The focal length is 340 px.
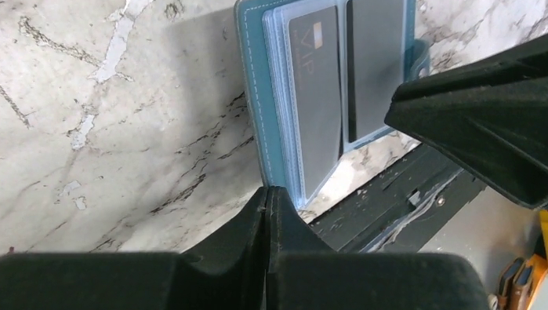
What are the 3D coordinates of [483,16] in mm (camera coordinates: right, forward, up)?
(184, 289, 122)

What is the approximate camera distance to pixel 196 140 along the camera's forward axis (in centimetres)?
16.1

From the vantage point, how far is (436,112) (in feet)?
0.500

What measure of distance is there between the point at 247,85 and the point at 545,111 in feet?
0.390

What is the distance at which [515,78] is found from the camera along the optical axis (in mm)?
145

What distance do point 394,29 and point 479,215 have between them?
335 millimetres

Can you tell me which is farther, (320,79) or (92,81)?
(320,79)

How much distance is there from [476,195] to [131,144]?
0.401m

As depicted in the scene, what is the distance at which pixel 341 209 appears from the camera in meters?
0.250

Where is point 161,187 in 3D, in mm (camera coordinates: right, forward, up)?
(-51, 158, -15)

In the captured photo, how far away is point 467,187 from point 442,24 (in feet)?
0.674

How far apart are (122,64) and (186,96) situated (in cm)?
2.9

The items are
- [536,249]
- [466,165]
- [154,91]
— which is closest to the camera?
[154,91]

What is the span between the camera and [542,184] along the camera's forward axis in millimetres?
148

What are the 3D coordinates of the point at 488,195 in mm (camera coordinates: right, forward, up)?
(281, 431, -53)

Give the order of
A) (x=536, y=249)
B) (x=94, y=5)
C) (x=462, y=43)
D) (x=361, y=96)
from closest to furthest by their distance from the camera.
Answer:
(x=94, y=5) < (x=361, y=96) < (x=462, y=43) < (x=536, y=249)

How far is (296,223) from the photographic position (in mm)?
99

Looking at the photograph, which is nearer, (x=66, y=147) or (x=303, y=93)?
(x=66, y=147)

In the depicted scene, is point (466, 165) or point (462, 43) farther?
point (462, 43)

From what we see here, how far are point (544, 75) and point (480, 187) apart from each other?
0.300 m

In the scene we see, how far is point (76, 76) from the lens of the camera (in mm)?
125

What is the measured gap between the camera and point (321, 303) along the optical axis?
3.0 centimetres

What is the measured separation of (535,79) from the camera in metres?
0.129
